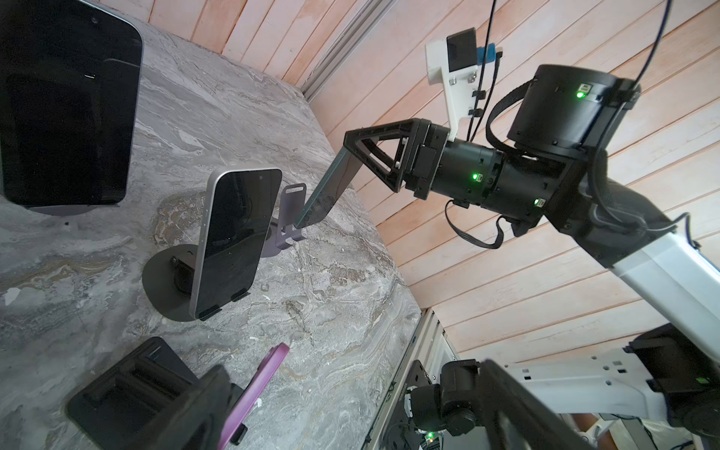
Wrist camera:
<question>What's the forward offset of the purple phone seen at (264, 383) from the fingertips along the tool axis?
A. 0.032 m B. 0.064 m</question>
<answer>A.</answer>
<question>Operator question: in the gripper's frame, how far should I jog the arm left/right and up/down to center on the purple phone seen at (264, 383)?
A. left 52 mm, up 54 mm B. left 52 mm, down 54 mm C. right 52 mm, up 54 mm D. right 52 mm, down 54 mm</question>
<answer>B.</answer>
